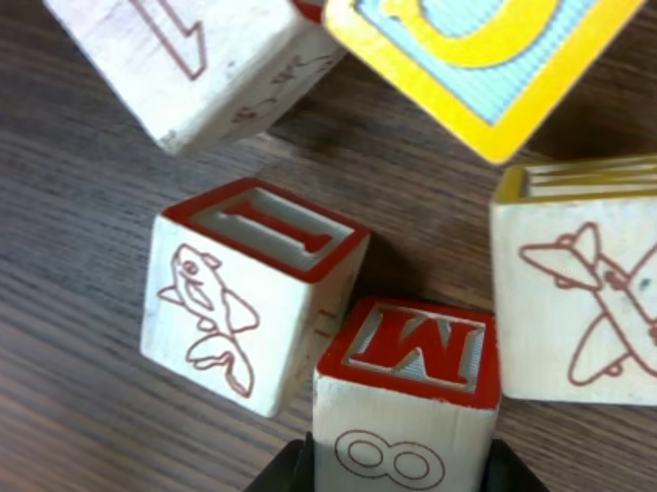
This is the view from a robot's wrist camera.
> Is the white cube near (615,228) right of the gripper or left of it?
right
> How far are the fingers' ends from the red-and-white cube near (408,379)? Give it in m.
0.021 m
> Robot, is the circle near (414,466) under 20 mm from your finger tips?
yes
